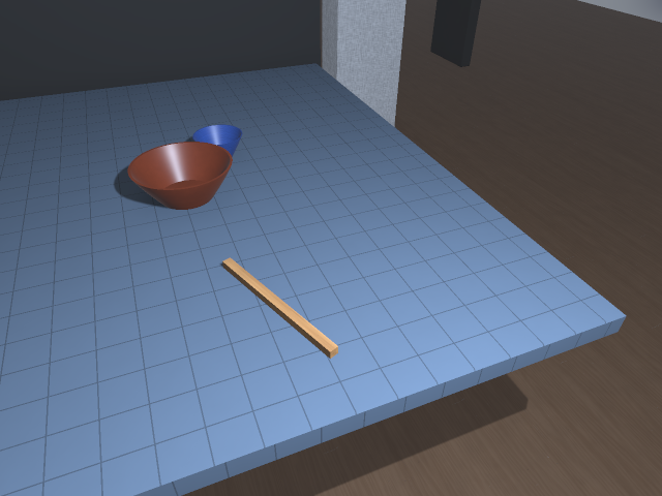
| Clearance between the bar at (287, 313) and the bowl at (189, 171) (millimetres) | 122 |
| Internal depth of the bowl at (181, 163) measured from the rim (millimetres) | 50 |
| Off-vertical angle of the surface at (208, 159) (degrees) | 32 |
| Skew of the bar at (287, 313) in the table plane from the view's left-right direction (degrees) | 47 |
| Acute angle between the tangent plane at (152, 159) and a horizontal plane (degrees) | 60 |
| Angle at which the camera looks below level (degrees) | 38 |
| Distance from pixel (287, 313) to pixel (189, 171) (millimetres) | 355 |
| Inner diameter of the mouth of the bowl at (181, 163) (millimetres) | 141 |
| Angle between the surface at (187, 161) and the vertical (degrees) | 33 |
